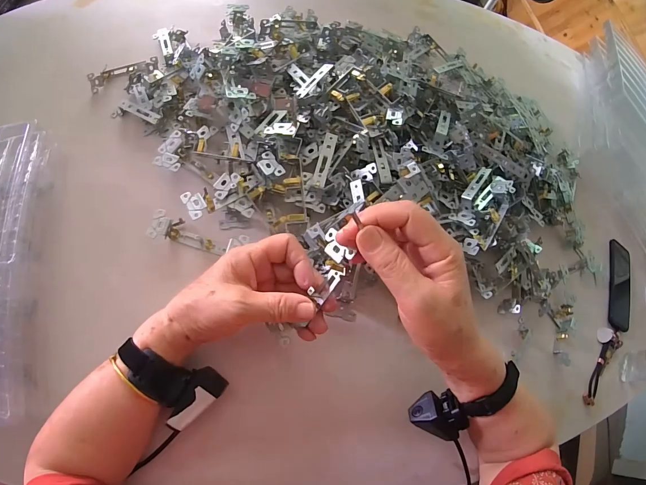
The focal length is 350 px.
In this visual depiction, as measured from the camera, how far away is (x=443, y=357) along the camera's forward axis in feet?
0.812

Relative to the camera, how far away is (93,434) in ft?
0.731

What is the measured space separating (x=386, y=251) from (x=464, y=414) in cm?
18.4

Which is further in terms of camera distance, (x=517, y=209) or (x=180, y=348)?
(x=517, y=209)

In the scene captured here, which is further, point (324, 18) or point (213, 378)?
point (324, 18)

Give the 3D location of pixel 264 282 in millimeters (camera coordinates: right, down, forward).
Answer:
(-52, 35, 306)

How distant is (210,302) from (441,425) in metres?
0.243

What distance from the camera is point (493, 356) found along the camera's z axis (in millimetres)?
258

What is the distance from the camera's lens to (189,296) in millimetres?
275

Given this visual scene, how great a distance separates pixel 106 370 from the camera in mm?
252

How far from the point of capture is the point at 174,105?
398 mm

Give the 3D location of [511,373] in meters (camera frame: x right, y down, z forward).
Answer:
(0.183, 0.119, 0.280)

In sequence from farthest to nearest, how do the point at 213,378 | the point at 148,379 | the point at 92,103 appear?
the point at 92,103 → the point at 213,378 → the point at 148,379

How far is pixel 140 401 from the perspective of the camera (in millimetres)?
252

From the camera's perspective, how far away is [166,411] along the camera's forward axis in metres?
0.273

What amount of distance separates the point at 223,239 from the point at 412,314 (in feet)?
0.741

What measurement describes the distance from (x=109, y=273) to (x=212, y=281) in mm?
155

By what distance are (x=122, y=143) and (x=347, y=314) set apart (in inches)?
13.66

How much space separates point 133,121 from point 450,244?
40.3 cm

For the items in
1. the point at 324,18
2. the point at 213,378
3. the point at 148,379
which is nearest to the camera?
the point at 148,379

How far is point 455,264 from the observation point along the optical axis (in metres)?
0.242

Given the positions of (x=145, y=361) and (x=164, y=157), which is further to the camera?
(x=164, y=157)

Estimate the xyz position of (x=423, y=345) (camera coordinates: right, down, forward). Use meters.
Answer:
(0.076, 0.074, 0.243)
